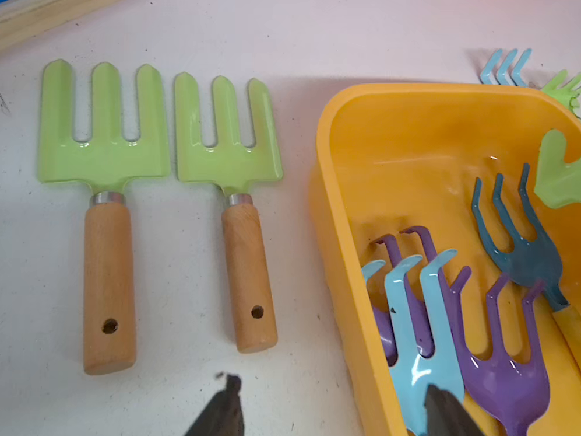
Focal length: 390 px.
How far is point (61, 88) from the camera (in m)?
0.245
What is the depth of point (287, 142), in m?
0.296
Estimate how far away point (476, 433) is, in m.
0.077
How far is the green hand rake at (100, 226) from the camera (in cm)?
23.1
